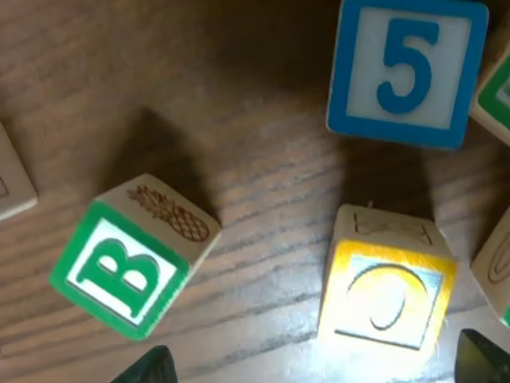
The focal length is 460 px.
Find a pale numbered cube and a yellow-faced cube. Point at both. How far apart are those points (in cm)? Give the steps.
Pale numbered cube: at (411, 35), depth: about 9.3 cm
Yellow-faced cube: at (393, 263), depth: about 10.8 cm
Gap in the image plane: about 4.8 cm
Depth gap = 10.8 - 9.3 = 1.5 cm
Distance = sqrt(gap in the image plane^2 + depth gap^2) = sqrt(4.8^2 + 1.5^2) = 5.0 cm
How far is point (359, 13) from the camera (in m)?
0.092
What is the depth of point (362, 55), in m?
0.095
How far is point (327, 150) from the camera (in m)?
0.132
